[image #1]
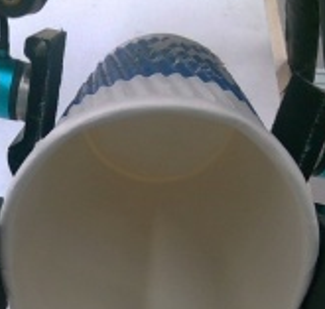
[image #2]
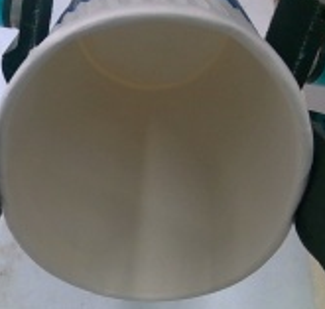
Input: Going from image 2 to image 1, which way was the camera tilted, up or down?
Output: Up
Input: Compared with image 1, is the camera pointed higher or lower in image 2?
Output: Lower
